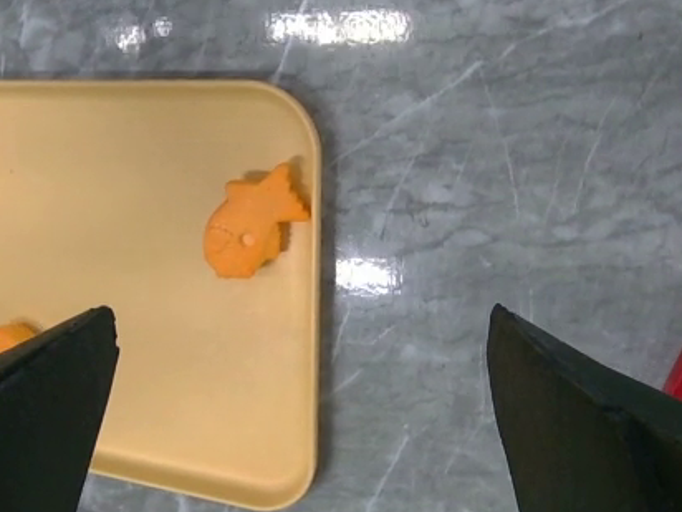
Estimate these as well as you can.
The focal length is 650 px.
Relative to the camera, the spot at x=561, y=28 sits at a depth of 26.5 cm.
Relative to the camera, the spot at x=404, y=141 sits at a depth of 29.3 cm.
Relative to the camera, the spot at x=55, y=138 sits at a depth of 34.3 cm.
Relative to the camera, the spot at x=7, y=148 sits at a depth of 35.4 cm.
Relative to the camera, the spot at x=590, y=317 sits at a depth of 28.7 cm.
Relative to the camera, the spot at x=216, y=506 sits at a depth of 37.0 cm.
